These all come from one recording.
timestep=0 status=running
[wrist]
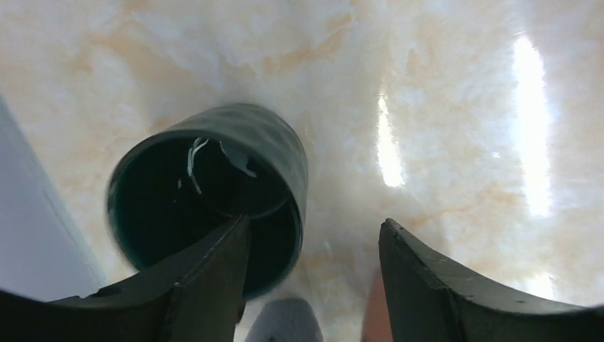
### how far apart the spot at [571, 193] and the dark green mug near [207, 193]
238 mm

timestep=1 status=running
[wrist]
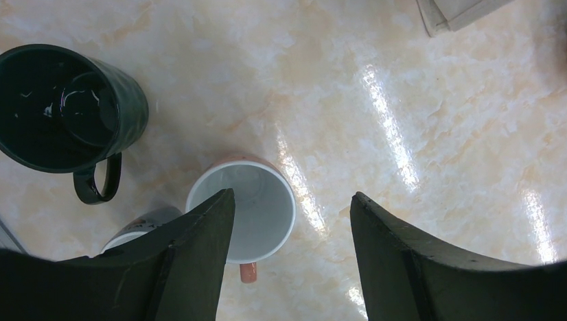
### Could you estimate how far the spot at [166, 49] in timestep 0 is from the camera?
216 mm

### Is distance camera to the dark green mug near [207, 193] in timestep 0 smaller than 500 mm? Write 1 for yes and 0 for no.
1

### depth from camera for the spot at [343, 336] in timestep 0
283 mm

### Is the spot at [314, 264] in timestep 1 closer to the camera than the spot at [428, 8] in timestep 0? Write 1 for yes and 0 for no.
0

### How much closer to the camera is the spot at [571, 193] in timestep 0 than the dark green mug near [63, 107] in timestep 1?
50 mm

